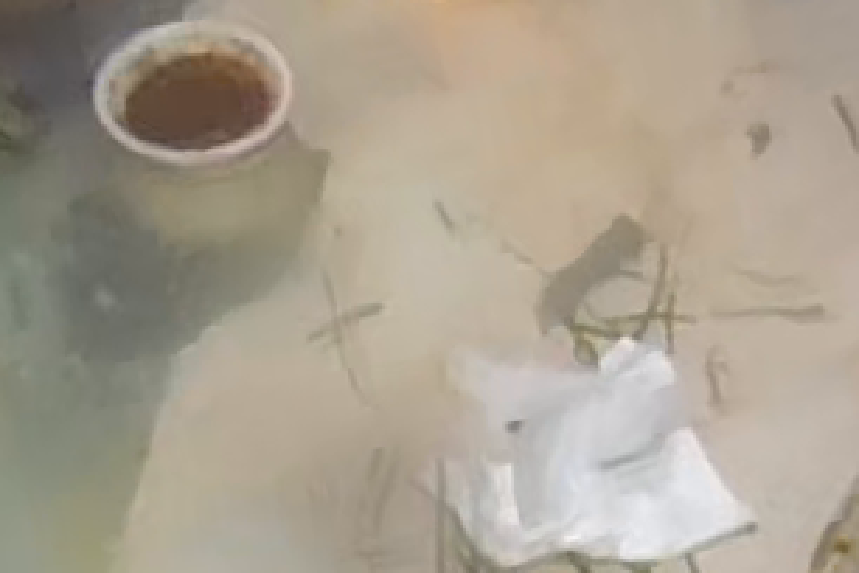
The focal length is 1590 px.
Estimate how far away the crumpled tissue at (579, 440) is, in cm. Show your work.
Edges: (449, 506), (747, 508)
True span ≈ 12.2 cm
Apparent span = √((747 − 449)² + (508 − 506)²) = 298 px
Depth = focal length × true span ÷ apparent span = 1590 × 12.2 ÷ 298 = 65.1 cm
